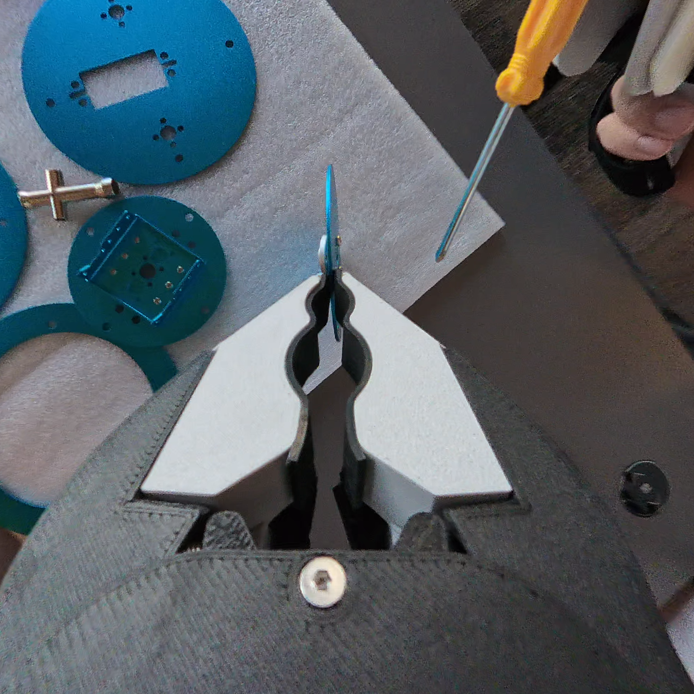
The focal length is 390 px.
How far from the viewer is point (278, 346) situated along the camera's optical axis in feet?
0.319

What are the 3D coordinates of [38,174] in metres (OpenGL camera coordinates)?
(-0.164, 0.092, -0.191)

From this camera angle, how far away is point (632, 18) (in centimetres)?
15.4

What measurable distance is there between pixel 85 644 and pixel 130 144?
0.223 meters

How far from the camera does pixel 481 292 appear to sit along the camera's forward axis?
23.3 centimetres

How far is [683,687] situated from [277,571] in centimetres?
4.9

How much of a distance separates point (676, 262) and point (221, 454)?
1.370 meters

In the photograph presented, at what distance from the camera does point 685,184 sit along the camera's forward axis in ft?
0.652

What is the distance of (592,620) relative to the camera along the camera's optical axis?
54 millimetres

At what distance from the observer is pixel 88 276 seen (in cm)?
19.0

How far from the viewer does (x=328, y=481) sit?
8.95 inches

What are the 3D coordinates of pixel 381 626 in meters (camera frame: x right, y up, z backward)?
(0.004, -0.033, -0.050)

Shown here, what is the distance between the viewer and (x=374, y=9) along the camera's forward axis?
212 mm

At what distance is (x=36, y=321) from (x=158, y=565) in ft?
0.654

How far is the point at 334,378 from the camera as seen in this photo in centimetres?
22.3

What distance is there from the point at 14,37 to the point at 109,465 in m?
0.254

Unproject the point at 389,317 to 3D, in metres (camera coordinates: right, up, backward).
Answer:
(0.011, 0.009, -0.107)
